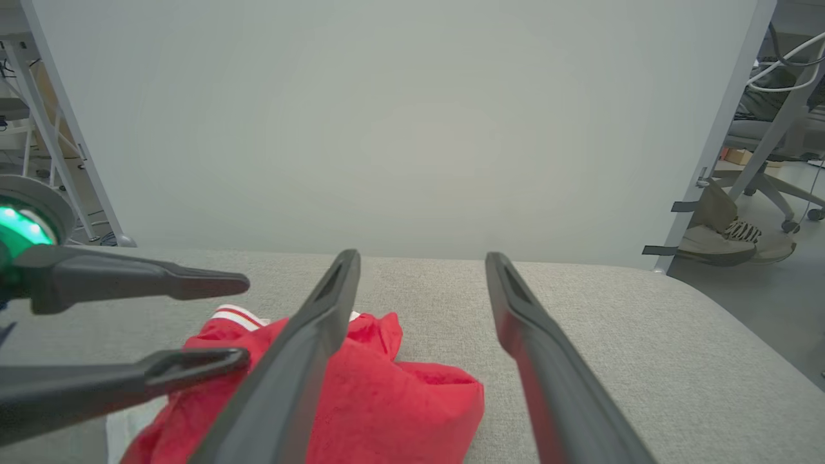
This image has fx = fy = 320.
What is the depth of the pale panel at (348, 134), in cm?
59.8
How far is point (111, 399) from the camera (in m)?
0.10
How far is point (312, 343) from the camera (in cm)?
7.6
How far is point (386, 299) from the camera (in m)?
0.33
